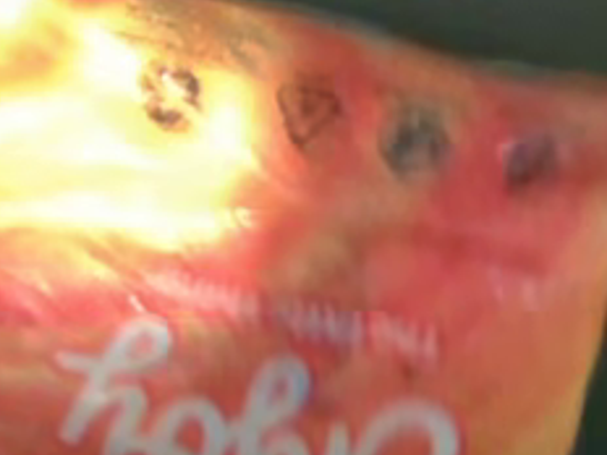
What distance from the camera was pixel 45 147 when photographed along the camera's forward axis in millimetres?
62

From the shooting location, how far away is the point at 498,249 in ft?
0.222

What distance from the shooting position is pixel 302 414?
0.064 metres

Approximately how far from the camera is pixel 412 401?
0.066 metres

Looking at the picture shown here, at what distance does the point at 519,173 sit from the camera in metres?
0.068

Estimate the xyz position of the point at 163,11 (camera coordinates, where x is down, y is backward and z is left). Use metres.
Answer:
(-0.016, -0.063, 0.011)

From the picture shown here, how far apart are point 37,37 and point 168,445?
0.032 metres

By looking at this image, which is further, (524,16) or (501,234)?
(524,16)

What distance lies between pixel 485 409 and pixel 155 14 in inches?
1.53

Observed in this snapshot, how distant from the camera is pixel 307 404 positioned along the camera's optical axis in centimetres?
6.4

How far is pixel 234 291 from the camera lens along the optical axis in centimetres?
6.3

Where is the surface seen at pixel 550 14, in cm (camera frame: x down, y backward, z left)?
(-2.1, -9.0, -2.4)

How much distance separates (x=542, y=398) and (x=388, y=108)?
0.025 meters

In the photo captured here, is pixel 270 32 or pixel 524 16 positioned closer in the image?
pixel 270 32

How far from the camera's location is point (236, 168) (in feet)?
0.208

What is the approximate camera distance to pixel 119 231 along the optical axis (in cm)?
6.2

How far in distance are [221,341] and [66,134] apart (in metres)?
0.019

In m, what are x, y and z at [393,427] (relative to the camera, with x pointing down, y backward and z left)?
(0.015, -0.065, -0.007)

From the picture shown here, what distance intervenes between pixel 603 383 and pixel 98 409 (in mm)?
59

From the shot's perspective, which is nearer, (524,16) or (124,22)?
(124,22)
